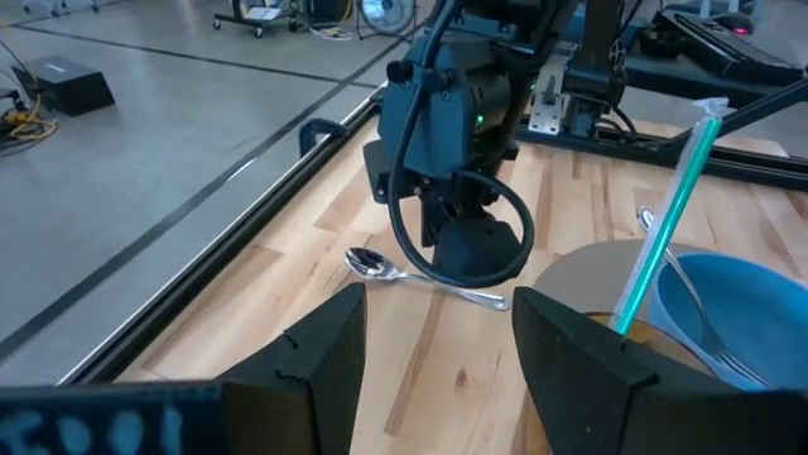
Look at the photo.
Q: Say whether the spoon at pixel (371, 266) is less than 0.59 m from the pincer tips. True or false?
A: true
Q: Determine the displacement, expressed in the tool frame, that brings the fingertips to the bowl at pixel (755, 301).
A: right 0.318 m; down 0.137 m; forward 0.241 m
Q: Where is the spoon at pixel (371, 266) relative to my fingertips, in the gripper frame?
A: left 0.050 m; down 0.129 m; forward 0.303 m
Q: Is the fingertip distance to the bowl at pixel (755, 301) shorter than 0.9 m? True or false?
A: true
